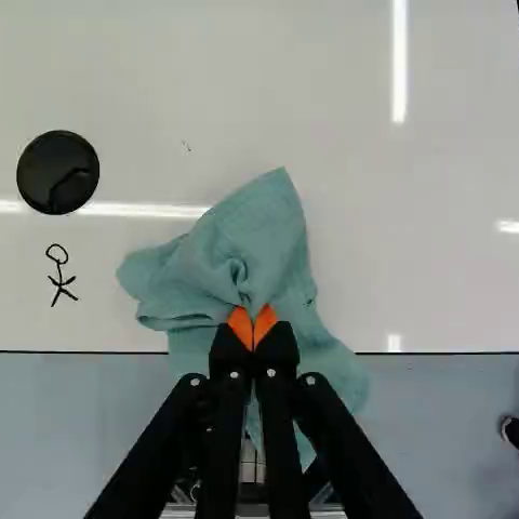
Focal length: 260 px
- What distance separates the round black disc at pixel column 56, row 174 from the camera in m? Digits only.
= 0.271
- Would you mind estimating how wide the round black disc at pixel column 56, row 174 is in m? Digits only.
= 0.090
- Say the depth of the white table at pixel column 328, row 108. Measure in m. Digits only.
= 0.270
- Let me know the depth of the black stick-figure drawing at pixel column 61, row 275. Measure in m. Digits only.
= 0.270
